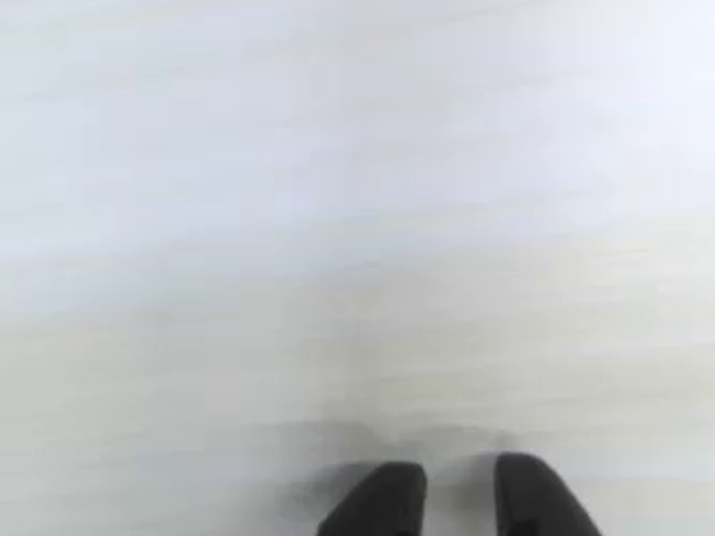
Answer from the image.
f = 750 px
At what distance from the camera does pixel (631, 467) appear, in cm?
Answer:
approx. 12.3 cm
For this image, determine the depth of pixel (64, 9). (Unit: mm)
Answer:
approx. 127 mm
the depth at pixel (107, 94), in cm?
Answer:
approx. 12.6 cm
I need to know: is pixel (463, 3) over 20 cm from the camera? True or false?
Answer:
false
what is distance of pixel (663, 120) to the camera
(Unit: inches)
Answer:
approx. 4.7 in
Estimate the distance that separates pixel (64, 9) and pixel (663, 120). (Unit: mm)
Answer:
approx. 100 mm
